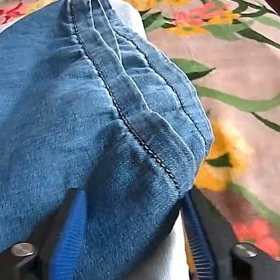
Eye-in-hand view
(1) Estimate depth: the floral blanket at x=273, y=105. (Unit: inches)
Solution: About 19.6 in.
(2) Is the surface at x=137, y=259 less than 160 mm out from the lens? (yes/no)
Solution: Yes.
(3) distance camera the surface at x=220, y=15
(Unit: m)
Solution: About 0.754 m.
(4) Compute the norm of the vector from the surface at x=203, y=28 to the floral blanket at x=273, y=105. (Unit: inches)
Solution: About 12.6 in.
